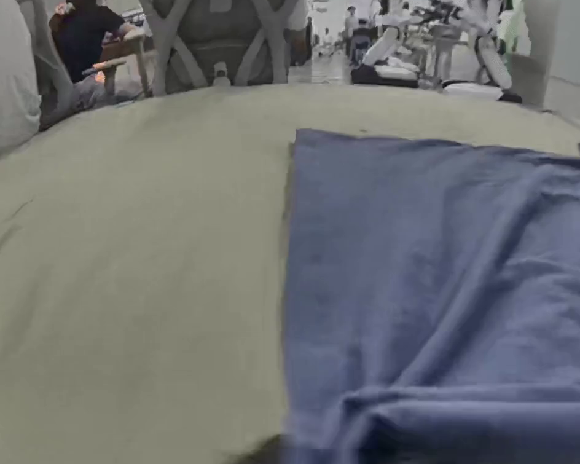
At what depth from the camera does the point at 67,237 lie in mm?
265

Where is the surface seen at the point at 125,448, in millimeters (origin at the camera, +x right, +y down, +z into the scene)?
(-68, 82, 110)

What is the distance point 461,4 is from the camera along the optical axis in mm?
2166

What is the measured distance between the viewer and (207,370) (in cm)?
14.3

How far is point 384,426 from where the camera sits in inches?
4.09

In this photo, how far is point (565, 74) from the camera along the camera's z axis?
7.323ft

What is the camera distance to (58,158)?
53.8 cm

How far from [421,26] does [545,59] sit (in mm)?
1259

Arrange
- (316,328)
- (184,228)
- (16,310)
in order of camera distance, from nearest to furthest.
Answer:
(316,328)
(16,310)
(184,228)

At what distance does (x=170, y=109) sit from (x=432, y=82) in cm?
352.2

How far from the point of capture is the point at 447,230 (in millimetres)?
225

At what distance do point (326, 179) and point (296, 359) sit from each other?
196mm

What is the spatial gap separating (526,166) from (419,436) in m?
0.368

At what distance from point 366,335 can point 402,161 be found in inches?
9.35

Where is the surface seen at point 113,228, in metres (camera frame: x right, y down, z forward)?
(-0.145, -0.007, 0.268)

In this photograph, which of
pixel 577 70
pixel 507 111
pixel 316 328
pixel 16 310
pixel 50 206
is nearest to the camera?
pixel 316 328

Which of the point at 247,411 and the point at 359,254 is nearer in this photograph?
the point at 247,411

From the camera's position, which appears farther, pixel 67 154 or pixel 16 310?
pixel 67 154

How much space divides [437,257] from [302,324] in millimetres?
96

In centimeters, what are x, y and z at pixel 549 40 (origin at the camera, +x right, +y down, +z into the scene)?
(215.4, -179.3, 222.5)

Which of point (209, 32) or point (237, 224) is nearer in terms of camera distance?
point (237, 224)

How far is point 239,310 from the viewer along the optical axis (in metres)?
0.175

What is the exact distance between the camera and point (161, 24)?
906 millimetres
